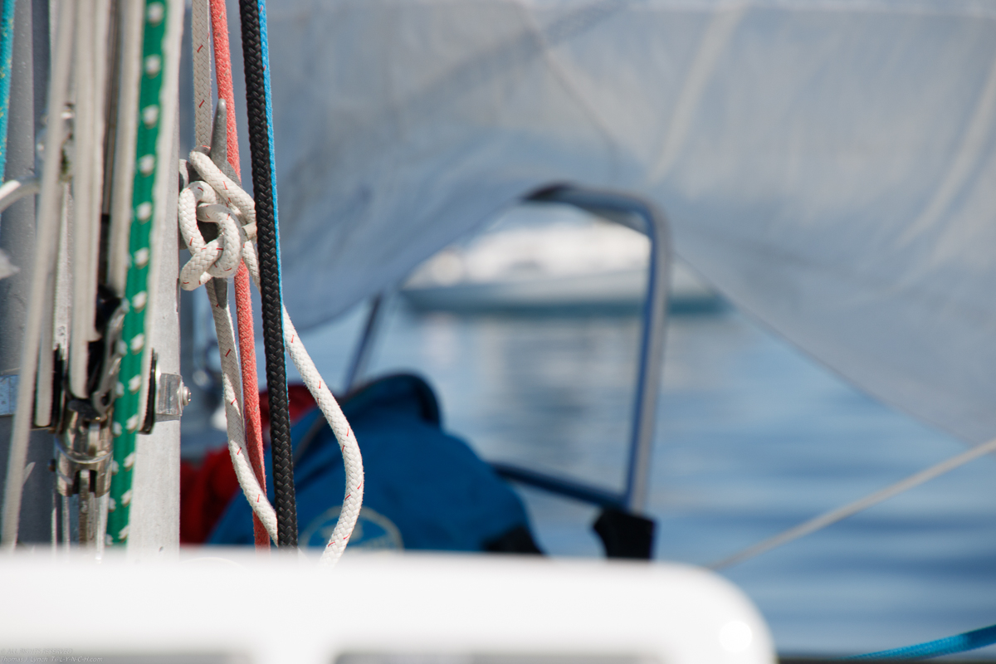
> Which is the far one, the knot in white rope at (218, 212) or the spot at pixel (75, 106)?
the knot in white rope at (218, 212)
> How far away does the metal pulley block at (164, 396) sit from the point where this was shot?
40.9 inches
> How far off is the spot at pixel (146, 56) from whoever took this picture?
37.4 inches
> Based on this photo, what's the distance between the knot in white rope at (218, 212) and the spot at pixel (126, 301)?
5.2 inches
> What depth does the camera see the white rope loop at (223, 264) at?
42.2 inches
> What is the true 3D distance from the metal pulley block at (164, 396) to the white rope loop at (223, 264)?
4.8 inches
